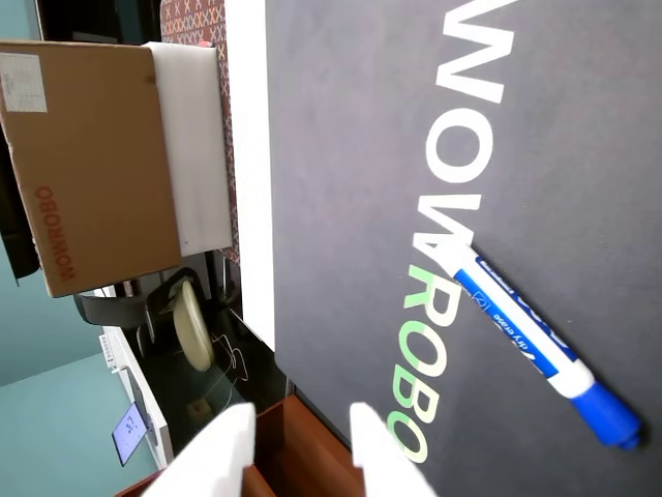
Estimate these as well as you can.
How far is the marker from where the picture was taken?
15 cm
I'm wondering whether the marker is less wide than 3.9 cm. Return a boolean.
True
